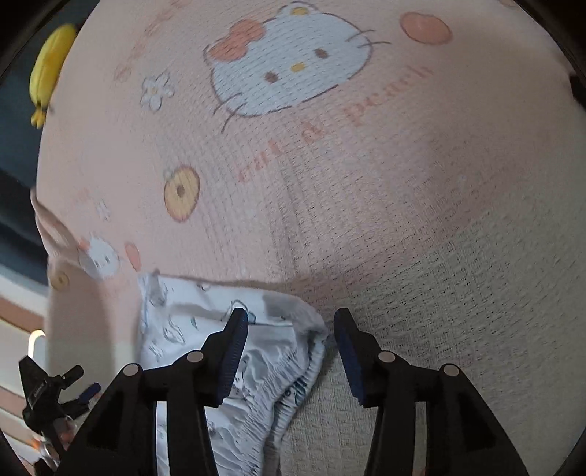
Operator: the spot at pixel (459, 180) vs the spot at pixel (196, 202), which is further away
Answer in a sentence.
Robot: From the camera's viewpoint, the farther of the spot at pixel (459, 180) and the spot at pixel (196, 202) is the spot at pixel (196, 202).
Operator: Estimate the distance from the camera to the spot at pixel (443, 156). Report lengths in cm. A rough figure will do. Answer in a sentence.
Robot: The depth of the spot at pixel (443, 156) is 11cm.
Operator: Does the spot at pixel (207, 79) or the spot at pixel (418, 206) sit farther from the camera? Answer in a sentence.
Robot: From the camera's viewpoint, the farther of the spot at pixel (207, 79) and the spot at pixel (418, 206) is the spot at pixel (207, 79).
Operator: What depth does the camera see the spot at pixel (165, 95) at? Report lengths in cm. A rough figure will do. Answer in a sentence.
Robot: The distance between the lens and the spot at pixel (165, 95) is 22cm.
Operator: From the camera, how far is the spot at pixel (182, 110)? Report lengths in cm. A rough figure will do. Answer in a sentence.
Robot: In camera coordinates, the spot at pixel (182, 110) has a depth of 22cm.
Operator: Give an estimate of the distance between the spot at pixel (207, 79) and the spot at pixel (418, 206). Report lengths in cm. A rough figure will do. Answer in a sentence.
Robot: The segment joining the spot at pixel (207, 79) and the spot at pixel (418, 206) has a length of 27cm.
